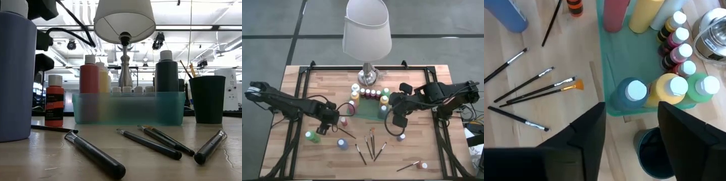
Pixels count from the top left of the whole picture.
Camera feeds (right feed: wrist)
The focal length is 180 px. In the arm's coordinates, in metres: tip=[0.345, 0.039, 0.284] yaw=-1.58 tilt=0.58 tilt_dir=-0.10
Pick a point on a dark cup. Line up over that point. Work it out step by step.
Dark cup: pixel (656, 151)
Spot straight below the gripper: (615, 116)
Offset right in the image ≈ 0.084 m
Offset up in the image ≈ -0.071 m
Image right, in the arm's axes = (cos(yaw), sin(yaw)) = (cos(-1.58), sin(-1.58)) = (-0.009, -1.000)
Image up, in the arm's axes = (-sin(yaw), cos(yaw)) = (1.000, -0.009)
Move = offset right · image right + offset up · image up = 0.084 · (-0.009, -1.000) + (-0.071) · (1.000, -0.009) = (-0.072, -0.083) m
Target = tip + move = (0.345, 0.039) + (-0.072, -0.083) = (0.273, -0.044) m
Length of the move = √((-0.072)² + (-0.083)²) = 0.110 m
Lined up before the move (within 0.02 m)? 0.110 ≥ 0.02, so no
